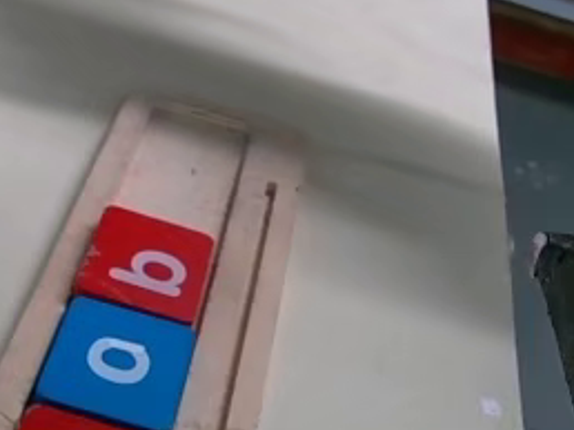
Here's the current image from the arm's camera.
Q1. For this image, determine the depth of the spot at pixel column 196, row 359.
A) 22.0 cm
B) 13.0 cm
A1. A) 22.0 cm

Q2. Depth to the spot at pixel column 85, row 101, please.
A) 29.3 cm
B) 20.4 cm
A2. A) 29.3 cm

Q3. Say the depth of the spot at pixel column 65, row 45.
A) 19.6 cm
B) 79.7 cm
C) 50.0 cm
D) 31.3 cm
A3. D) 31.3 cm

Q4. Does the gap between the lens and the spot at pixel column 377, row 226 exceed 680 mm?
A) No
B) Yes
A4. A) No

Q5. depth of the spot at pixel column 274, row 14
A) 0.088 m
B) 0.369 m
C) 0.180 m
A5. B) 0.369 m

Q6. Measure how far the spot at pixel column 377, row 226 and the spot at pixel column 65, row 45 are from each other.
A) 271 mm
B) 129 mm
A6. B) 129 mm

